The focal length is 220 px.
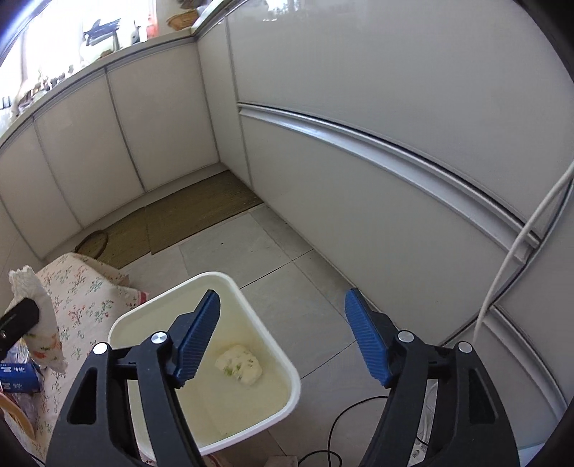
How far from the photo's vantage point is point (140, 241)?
30.19 inches

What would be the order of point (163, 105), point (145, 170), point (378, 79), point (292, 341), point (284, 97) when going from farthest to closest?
point (145, 170)
point (163, 105)
point (292, 341)
point (284, 97)
point (378, 79)

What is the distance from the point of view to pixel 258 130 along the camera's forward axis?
52.8cm

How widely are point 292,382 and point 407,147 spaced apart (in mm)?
287

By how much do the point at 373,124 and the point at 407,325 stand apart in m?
0.34

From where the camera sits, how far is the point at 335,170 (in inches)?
13.76

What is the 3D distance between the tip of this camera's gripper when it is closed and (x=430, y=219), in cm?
21.4

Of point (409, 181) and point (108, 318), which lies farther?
point (108, 318)

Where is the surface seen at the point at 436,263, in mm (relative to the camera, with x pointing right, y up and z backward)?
(205, -35, -241)

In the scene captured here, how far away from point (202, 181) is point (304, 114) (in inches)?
32.55

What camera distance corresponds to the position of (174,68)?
626mm

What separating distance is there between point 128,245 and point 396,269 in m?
0.93

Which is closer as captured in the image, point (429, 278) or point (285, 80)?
point (429, 278)

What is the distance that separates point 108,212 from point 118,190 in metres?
0.13

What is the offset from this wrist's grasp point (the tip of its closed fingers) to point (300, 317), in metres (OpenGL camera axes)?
(0.043, -0.158, -0.385)

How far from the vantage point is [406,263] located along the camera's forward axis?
29.4cm

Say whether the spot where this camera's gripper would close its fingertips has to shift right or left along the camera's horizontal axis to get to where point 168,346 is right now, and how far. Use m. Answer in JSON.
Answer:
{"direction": "left", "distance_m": 0.043}

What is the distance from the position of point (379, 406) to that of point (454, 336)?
23.0cm

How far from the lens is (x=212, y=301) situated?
102 mm

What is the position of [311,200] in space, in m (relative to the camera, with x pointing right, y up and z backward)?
(0.060, 0.079, -0.465)

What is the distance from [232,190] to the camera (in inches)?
37.26

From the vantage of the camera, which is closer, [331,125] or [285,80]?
[331,125]

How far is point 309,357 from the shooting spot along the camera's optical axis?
0.44 meters

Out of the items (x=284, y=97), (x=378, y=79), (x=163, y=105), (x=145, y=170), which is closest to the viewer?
(x=378, y=79)

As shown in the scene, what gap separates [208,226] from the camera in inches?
31.01

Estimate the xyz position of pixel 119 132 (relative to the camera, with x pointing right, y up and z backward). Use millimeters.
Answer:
(-678, 437, -652)

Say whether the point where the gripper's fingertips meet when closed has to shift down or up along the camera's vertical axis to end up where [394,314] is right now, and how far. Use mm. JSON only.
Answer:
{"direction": "down", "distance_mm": 111}
